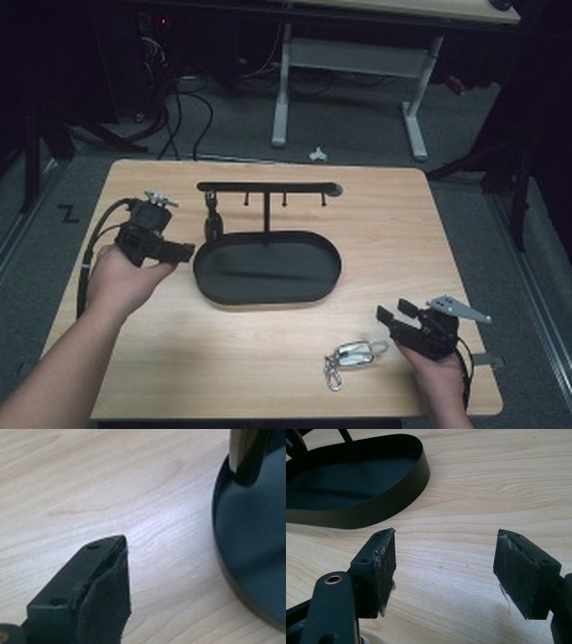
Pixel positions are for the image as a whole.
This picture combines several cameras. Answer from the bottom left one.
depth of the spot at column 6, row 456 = 30.4 cm
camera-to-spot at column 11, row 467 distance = 30.0 cm
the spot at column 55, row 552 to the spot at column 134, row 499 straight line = 6.3 cm
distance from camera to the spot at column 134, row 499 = 27.4 cm
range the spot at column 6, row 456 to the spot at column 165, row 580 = 15.3 cm
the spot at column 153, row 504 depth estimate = 27.0 cm
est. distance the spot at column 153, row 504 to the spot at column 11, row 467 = 11.0 cm
